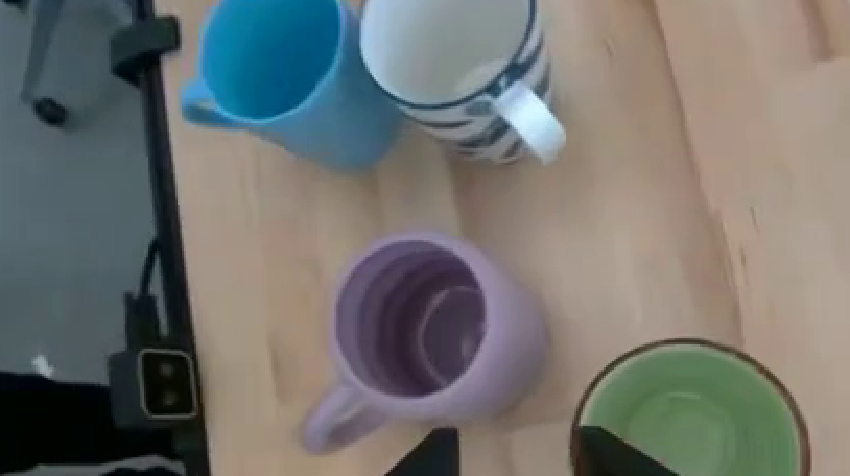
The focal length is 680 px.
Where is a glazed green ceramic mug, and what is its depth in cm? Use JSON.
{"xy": [696, 435], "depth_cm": 35.0}
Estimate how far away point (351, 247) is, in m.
0.43
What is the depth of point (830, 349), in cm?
34.1
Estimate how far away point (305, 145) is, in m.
0.38
